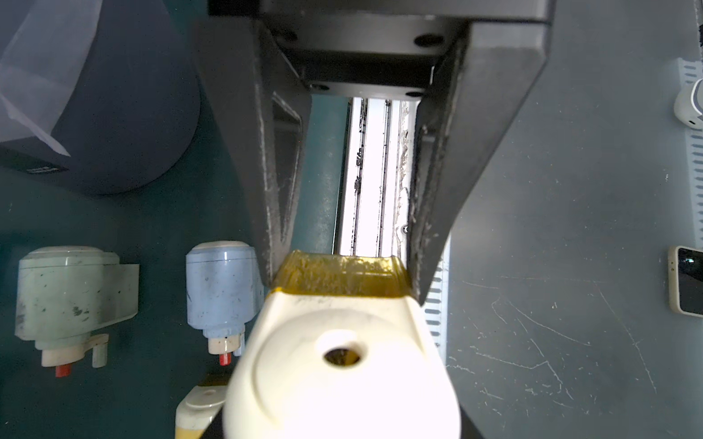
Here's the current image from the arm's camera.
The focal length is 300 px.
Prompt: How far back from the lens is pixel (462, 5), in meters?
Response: Approximately 0.069 meters

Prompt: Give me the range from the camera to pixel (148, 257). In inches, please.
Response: Approximately 12.0 inches

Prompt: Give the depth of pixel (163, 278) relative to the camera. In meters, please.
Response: Approximately 0.304 meters

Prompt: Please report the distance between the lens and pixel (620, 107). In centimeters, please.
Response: Approximately 42.1 centimeters

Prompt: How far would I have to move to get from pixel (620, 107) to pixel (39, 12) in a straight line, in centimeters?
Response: Approximately 58.1 centimeters

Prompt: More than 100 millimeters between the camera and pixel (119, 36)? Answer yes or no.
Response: Yes

